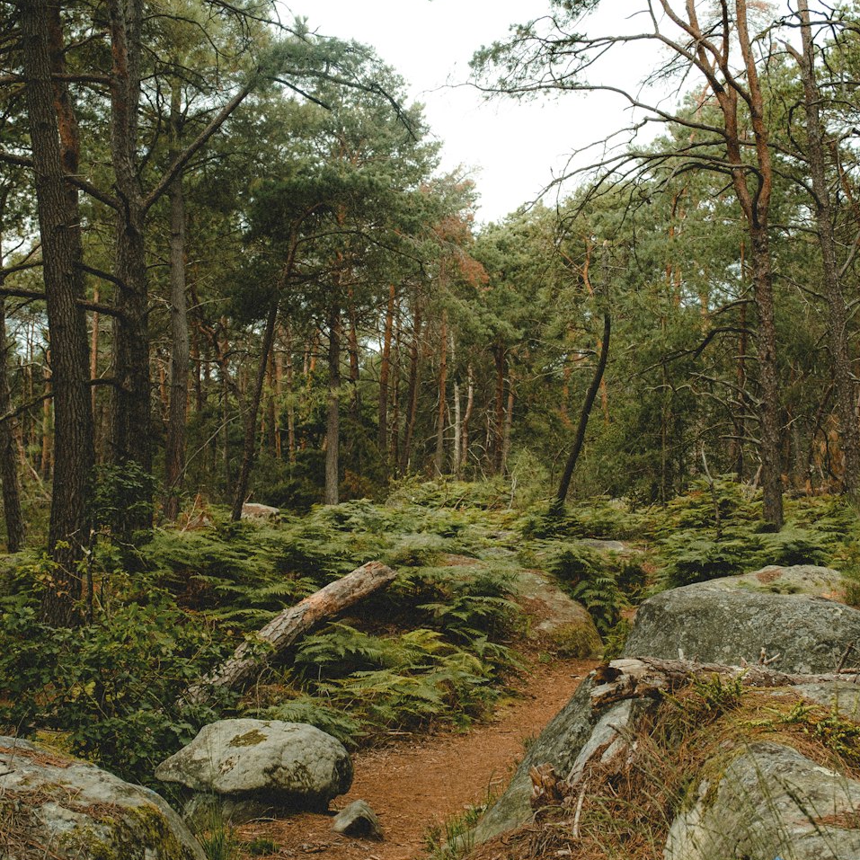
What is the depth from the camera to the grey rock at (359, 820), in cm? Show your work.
Edge pixels: (331, 829), (380, 829)
True span across the line of sight: about 31.6 cm
Span in the image = 380 - 331 = 49 px
Focal length: about 890 px
Distance = focal length * true span / span in the image = 890 * 31.6 / 49 = 574.0 cm
